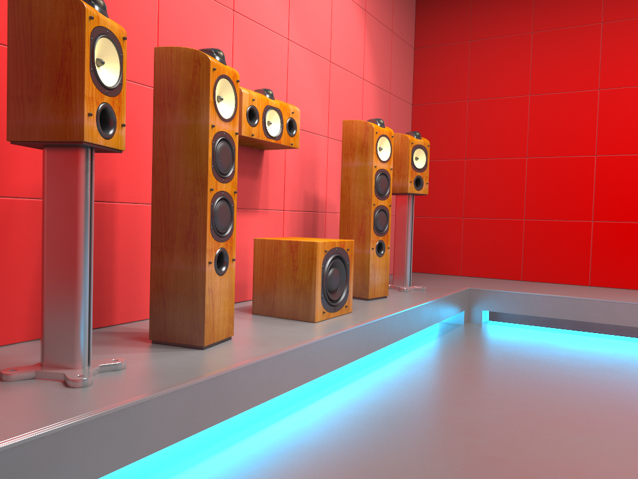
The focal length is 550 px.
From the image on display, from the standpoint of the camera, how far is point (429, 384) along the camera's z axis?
2.42 m

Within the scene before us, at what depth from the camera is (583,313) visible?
11.7 feet

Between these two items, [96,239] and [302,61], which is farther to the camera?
[302,61]

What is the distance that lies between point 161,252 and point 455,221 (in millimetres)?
3328

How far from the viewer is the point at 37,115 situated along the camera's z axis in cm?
145

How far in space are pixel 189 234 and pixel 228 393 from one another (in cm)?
56

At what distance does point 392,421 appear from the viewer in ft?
6.42

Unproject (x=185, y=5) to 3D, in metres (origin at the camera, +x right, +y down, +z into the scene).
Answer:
(-0.61, -1.06, 2.51)

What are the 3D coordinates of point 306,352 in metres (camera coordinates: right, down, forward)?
(-0.05, 0.41, 2.04)

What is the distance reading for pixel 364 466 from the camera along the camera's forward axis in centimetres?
160

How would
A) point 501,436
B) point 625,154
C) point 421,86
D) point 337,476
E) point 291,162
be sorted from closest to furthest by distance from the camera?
point 337,476 → point 501,436 → point 291,162 → point 625,154 → point 421,86

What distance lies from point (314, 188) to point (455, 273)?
6.01 feet

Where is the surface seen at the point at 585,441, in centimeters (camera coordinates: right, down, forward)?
(89, 67, 183)

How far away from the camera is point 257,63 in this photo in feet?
9.81

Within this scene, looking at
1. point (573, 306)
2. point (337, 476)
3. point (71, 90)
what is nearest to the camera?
point (71, 90)

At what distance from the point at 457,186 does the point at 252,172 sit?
2.35m

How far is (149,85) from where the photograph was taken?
2357mm

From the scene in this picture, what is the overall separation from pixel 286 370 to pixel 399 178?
201 cm

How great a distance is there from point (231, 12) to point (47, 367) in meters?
1.97

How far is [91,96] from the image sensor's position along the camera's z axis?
146cm

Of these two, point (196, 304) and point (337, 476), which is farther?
point (196, 304)

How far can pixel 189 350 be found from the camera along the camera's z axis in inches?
74.2

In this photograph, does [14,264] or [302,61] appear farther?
[302,61]
